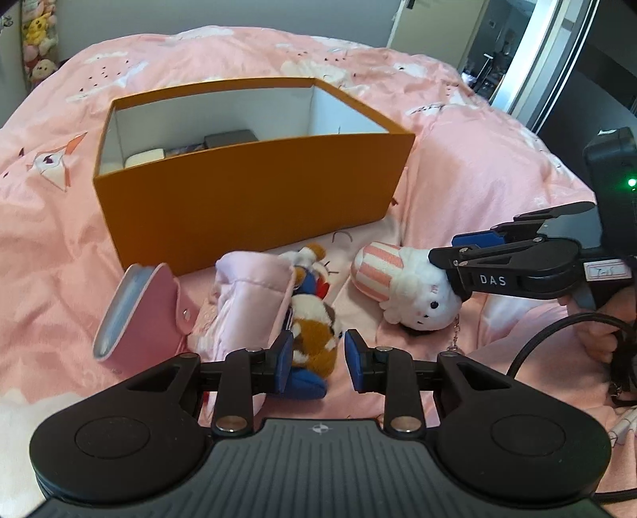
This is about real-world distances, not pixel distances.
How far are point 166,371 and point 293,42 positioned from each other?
942 mm

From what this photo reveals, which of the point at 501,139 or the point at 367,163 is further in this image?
the point at 501,139

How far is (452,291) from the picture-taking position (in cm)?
21.6

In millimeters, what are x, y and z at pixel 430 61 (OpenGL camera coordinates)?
(408, 722, -806)

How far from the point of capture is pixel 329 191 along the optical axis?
253mm

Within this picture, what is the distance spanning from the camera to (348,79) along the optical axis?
0.584 m

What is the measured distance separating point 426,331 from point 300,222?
15.5 centimetres

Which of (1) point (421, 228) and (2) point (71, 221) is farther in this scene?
(1) point (421, 228)

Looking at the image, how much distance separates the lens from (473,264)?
0.185 meters

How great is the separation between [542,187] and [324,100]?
298 mm

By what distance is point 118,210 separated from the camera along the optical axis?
16.2cm

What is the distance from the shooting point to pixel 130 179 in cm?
15.3

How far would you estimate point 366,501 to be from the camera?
0.037 meters

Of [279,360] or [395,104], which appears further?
[395,104]

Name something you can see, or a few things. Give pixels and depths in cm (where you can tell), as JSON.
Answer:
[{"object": "pale pink pouch", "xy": [247, 303], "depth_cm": 16.1}, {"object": "pink bed", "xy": [478, 167], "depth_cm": 30.7}, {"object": "orange box", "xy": [247, 199], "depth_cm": 21.5}, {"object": "pink case", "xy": [137, 315]}]

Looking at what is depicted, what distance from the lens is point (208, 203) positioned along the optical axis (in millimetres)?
199

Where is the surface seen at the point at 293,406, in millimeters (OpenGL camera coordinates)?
(-17, -102, -189)

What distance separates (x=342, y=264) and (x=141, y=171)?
195mm
